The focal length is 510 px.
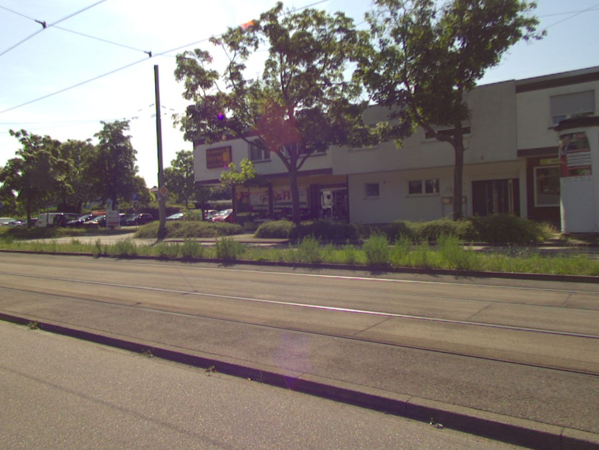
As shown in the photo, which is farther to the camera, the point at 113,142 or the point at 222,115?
the point at 113,142

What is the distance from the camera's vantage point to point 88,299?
8984 mm

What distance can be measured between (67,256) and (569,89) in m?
23.1

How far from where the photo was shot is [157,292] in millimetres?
9594

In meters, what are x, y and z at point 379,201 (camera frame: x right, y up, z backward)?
(4.75, 1.40, -32.36)

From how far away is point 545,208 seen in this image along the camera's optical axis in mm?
27797

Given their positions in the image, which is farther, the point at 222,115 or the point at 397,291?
the point at 222,115

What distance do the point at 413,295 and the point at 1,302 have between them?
7.37 metres

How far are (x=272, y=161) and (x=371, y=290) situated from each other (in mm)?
25636

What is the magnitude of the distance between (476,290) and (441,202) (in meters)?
21.9

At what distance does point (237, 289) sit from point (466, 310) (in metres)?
4.14

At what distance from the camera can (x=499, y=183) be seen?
95.7 ft

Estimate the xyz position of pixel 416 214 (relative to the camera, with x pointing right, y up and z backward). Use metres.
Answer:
(6.72, 0.60, -31.17)

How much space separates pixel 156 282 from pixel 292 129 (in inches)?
562

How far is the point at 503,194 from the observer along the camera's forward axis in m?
29.1

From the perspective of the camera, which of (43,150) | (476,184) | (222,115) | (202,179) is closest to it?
(222,115)

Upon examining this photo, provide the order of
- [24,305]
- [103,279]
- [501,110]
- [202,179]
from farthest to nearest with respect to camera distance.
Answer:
1. [202,179]
2. [501,110]
3. [103,279]
4. [24,305]

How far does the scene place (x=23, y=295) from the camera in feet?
31.2

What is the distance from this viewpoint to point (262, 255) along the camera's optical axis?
13.6 meters

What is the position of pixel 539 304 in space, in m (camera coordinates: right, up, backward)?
(3.34, -1.08, -7.81)

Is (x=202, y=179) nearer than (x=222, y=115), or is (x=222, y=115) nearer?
(x=222, y=115)

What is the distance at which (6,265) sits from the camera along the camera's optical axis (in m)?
16.1

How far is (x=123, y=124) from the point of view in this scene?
44930mm
